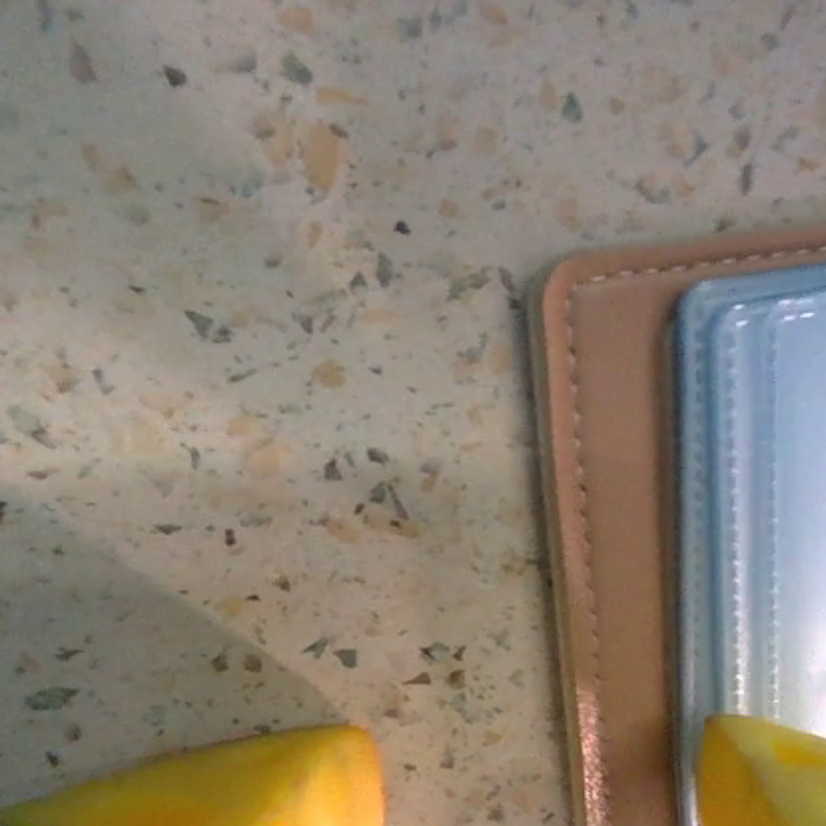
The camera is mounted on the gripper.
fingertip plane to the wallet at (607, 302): 1.3 centimetres.
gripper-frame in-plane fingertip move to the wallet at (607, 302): Right: 0.8 centimetres, up: 5.2 centimetres.
